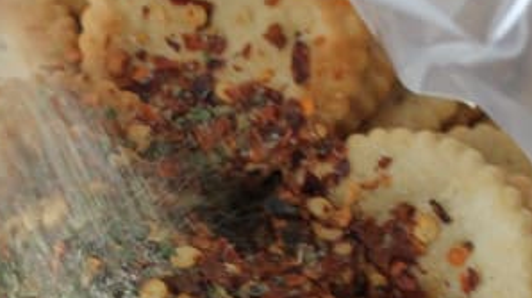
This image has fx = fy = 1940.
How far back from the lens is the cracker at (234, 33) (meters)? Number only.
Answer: 0.306
